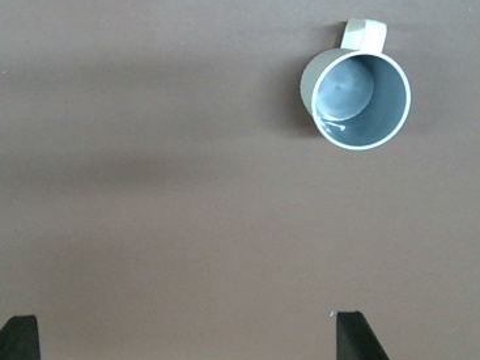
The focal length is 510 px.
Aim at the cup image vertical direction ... up
